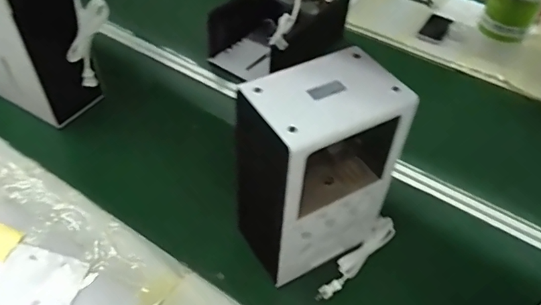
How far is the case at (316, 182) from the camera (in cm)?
72.5
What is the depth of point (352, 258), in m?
0.802
